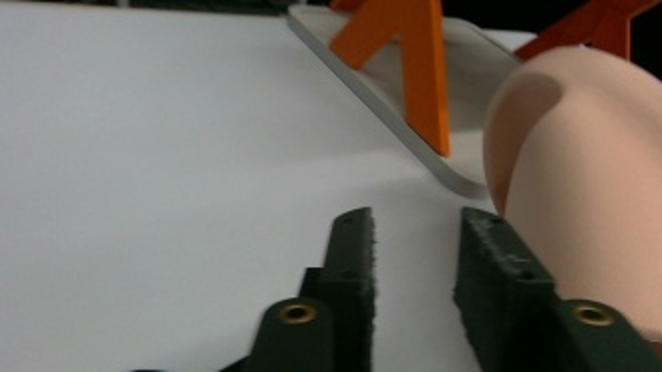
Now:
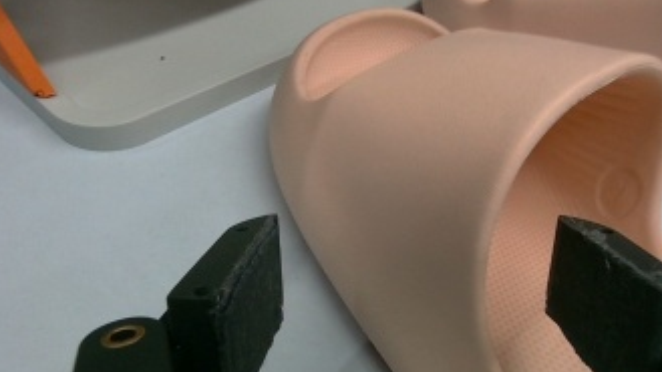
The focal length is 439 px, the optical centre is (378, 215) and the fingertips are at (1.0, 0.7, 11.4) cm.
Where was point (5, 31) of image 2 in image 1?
[444, 115]
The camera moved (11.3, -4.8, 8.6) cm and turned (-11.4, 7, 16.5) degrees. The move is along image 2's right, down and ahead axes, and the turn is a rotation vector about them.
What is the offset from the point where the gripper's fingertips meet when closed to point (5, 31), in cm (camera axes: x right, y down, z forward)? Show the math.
Same point in image 1: (444, 115)
Lens distortion: small
With the camera's turn undone = (444, 115) rotated by (11.4, -7, -16.5) degrees = (347, 11)
Shift in x = 347 - 5 = 342 px
Pixels from centre = 347 - 378 = -31 px
Depth = (focal length * move right - pixels from centre * move ahead) / shift = (439 * 11.3 - (-31) * 8.6) / 342 = (4960.7 - (-266.6)) / 342 = 5227.3 / 342 = 15.3 cm
Right of the camera ≈ -13.2 cm
Down from the camera ≈ -6.5 cm
From the fingertips = (right, down, depth) - fingertips = (-13.2, -6.5, 15.3) - (1.0, 0.7, 11.4) = (-14.2, -7.2, 3.9) cm
Is that point where the fingertips would close? no
